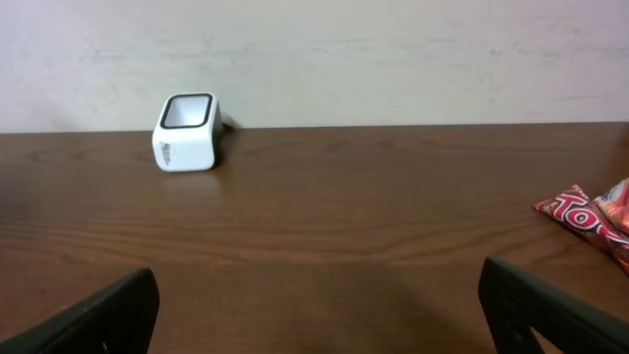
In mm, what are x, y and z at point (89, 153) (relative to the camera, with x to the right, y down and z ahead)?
(-382, -38, 544)

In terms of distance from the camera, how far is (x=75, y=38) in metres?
0.533

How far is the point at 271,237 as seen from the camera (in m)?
0.357

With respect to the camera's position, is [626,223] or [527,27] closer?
[626,223]

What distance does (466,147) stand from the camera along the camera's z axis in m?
0.529

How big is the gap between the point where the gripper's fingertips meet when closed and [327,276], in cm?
22.4

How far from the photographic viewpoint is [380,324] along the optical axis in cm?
26.5

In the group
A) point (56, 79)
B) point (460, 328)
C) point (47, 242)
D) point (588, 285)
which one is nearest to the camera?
point (460, 328)

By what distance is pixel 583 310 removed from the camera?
66mm

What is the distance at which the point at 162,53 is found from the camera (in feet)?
1.779

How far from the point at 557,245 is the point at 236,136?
19.59 inches

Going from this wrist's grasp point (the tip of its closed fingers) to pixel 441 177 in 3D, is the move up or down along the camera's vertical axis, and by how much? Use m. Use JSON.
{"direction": "up", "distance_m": 0.032}

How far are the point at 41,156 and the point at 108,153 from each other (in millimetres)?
113

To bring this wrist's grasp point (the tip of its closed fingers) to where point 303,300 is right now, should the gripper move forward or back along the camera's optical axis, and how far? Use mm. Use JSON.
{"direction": "forward", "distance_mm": 192}

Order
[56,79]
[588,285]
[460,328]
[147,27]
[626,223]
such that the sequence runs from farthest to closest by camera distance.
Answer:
1. [56,79]
2. [147,27]
3. [626,223]
4. [588,285]
5. [460,328]

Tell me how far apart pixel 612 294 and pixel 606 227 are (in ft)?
0.239

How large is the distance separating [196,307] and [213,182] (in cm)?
20.9

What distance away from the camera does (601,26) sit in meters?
0.525

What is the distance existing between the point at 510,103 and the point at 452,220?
0.352 m

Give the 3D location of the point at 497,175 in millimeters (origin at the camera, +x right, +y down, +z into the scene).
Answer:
(267, 0, 455)

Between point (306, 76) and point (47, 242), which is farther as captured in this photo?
point (306, 76)

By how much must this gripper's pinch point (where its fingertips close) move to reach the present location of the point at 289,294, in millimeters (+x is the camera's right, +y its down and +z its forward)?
(-20, 74, 197)

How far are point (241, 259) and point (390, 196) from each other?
20.7cm

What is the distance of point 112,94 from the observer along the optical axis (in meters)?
0.582

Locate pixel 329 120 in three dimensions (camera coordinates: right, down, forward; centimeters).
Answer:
(3.4, -10.5, 60.9)

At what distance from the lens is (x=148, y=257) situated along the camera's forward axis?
33.6cm

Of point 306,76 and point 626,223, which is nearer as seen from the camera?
point 626,223
